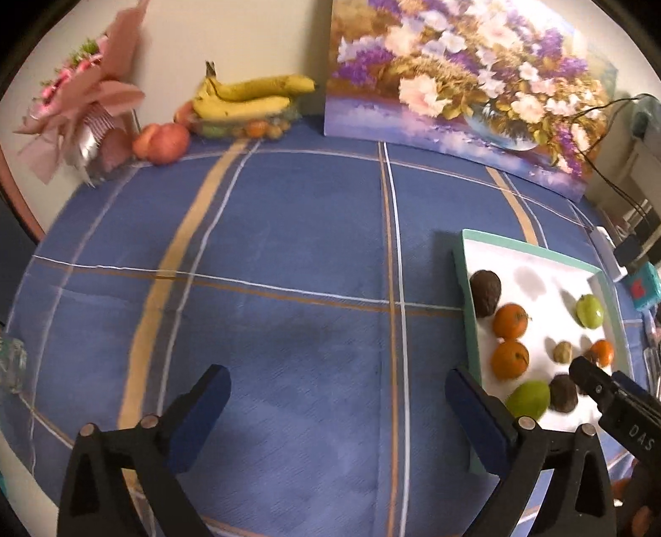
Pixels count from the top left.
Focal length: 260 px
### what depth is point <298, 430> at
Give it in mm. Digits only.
157

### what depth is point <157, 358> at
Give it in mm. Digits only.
178

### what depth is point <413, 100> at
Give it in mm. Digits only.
330

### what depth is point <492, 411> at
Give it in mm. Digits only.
64

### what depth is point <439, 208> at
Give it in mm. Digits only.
292

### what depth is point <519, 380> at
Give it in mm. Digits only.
176

